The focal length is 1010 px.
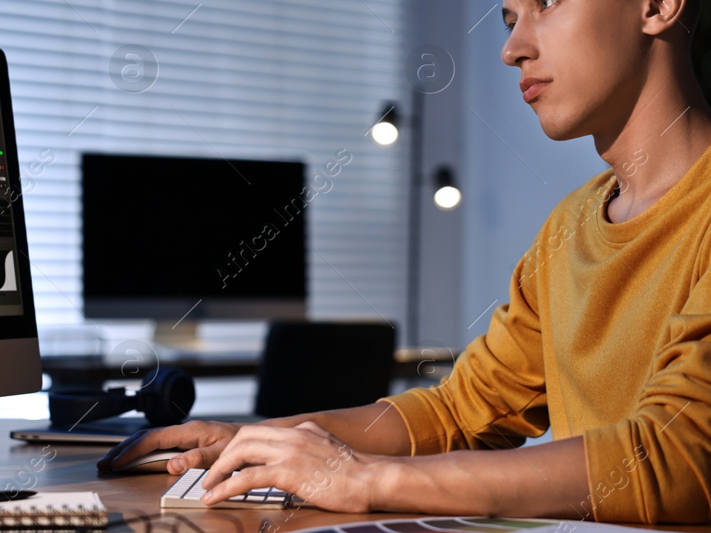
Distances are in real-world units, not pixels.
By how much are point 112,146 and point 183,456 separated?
300 centimetres

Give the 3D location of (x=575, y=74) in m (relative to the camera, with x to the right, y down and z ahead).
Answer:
(0.29, -0.25, 1.32)

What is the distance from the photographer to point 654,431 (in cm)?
95

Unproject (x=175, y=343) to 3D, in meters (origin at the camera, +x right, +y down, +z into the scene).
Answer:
(-0.61, 0.26, 3.42)

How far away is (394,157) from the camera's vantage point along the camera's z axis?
16.0ft

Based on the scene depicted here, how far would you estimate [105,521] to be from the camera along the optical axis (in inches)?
33.9

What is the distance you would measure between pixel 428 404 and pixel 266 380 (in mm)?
1660

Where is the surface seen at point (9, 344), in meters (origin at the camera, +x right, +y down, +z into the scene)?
(-0.45, 0.10, 1.30)

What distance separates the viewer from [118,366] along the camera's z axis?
3.03 meters

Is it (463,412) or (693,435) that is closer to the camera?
(693,435)

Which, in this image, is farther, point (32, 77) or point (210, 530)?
point (32, 77)

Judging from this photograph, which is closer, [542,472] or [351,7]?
[542,472]

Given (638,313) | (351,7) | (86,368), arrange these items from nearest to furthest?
(638,313)
(86,368)
(351,7)

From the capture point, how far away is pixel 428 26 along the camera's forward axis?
494cm

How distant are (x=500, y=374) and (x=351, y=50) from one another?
3.45m

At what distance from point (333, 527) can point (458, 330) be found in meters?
4.17

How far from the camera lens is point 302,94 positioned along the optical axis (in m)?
4.58

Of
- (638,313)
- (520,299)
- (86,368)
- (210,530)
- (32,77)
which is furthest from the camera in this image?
(32,77)

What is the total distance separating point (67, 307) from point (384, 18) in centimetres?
211

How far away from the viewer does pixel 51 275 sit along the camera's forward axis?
3.77 metres

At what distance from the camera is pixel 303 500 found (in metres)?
0.99

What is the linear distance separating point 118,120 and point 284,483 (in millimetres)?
3295

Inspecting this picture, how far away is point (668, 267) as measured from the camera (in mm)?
1224
